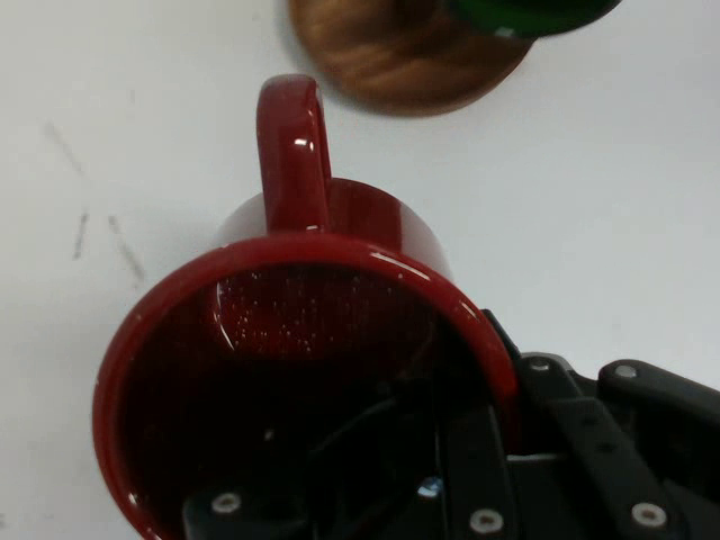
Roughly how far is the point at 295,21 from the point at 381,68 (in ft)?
0.186

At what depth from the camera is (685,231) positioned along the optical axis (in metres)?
0.378

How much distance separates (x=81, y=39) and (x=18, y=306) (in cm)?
15.7

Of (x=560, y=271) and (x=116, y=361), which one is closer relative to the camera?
(x=116, y=361)

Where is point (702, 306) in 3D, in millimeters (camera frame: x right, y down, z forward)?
(184, 20, 370)

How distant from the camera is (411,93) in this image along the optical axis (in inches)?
14.96

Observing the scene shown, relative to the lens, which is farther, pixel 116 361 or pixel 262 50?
pixel 262 50

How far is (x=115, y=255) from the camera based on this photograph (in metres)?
0.368

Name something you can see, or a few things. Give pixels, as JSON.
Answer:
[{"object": "red mug", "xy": [303, 370]}]

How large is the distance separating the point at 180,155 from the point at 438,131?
0.479 ft

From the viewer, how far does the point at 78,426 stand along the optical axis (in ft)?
1.150

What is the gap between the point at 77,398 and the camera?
353 mm

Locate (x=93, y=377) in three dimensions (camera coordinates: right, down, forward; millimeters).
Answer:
(-139, 57, 357)

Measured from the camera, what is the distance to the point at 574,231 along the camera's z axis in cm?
37.7

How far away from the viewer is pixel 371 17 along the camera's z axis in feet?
1.253

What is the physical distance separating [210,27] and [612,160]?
244 mm

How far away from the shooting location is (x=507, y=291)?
14.54 inches

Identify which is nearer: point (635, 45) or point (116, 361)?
point (116, 361)
